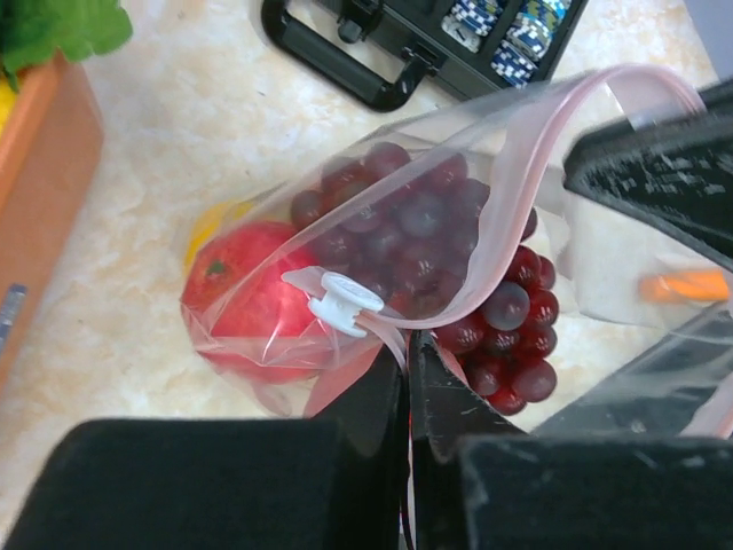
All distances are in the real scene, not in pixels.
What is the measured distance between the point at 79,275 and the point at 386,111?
0.873 feet

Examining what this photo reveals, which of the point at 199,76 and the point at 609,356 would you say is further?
the point at 609,356

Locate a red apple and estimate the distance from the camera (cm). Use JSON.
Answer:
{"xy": [249, 292], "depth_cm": 19.8}

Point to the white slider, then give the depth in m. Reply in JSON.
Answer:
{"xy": [338, 300], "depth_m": 0.150}

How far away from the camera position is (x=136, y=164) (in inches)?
14.93

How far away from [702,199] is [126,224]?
1.188 ft

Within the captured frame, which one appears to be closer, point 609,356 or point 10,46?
point 10,46

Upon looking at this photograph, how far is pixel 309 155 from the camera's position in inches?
16.30

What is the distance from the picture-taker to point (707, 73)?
554 millimetres

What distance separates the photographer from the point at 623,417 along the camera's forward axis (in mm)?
449

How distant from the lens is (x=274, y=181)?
1.324 ft

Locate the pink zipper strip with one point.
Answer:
[512, 183]

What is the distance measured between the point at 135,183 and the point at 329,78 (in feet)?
0.568

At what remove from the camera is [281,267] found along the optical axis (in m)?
0.192

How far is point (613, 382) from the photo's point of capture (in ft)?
1.513

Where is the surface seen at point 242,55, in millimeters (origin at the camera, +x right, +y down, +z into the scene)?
(-100, -178, 411)

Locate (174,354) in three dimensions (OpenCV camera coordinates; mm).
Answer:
(-137, 57, 369)

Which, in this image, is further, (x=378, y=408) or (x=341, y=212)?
(x=341, y=212)

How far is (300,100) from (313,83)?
0.065ft

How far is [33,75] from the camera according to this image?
213mm
